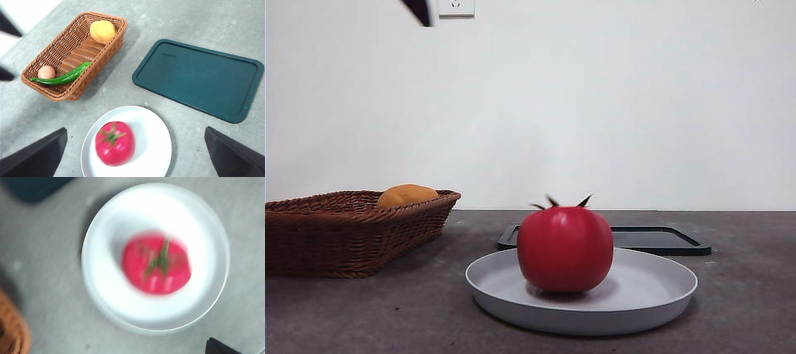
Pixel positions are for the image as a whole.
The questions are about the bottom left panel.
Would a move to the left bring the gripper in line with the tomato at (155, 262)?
No.
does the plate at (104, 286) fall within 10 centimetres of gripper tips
No.
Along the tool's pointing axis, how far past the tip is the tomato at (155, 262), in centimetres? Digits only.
20.0
